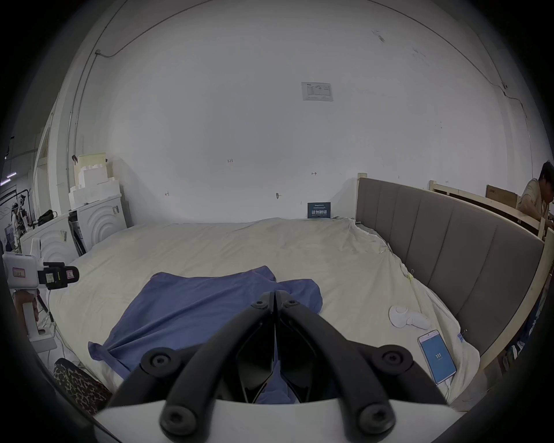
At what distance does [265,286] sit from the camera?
1.523 feet

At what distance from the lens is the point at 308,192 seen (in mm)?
1193

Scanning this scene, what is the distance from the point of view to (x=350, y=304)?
1.320ft

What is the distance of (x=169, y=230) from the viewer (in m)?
1.084

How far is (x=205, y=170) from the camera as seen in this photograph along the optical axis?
117.2cm

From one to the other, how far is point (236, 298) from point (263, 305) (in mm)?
437

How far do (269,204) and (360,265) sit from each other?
82.8 centimetres

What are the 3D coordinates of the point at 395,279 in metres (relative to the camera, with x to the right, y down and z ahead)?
(0.403, 0.196, 0.441)

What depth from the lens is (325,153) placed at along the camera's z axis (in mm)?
1096

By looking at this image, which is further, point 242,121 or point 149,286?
point 242,121

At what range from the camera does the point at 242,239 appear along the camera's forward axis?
2.891 ft

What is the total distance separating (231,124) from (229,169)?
347 mm

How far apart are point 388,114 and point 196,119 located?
1.554 meters

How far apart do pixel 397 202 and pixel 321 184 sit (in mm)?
643

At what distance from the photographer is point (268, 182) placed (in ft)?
3.884

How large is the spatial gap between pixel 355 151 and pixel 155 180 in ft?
5.675

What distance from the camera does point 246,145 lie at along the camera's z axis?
3.623 ft

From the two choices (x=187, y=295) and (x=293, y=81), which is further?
(x=293, y=81)

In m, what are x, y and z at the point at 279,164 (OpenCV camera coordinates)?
(0.017, -0.417, 1.139)

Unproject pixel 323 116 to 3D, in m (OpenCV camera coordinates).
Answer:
(0.333, -0.767, 1.007)

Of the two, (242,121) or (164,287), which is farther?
(242,121)

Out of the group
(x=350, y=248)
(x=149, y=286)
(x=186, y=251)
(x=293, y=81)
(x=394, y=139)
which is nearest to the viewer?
(x=149, y=286)

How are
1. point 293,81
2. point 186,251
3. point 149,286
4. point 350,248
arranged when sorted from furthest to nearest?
point 293,81 > point 186,251 > point 350,248 > point 149,286
